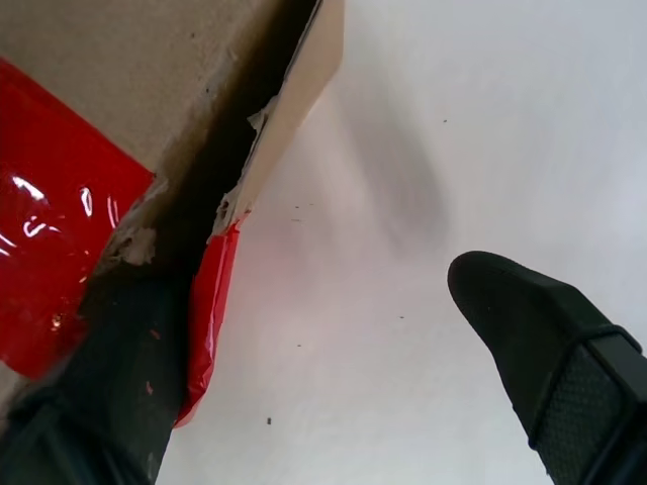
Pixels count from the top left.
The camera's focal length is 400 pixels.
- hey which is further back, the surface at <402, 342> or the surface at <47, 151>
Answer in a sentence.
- I think the surface at <402, 342>.
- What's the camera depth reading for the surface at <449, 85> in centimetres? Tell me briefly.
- 12.1 cm from the camera.
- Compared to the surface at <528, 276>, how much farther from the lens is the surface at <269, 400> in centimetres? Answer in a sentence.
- It's 5.2 cm farther away.
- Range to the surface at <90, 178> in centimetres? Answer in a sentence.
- It's 6.9 cm away.
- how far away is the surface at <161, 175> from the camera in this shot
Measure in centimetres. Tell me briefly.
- Approximately 7.2 cm.
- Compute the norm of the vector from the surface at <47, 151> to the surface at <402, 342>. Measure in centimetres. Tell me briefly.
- approx 10.6 cm
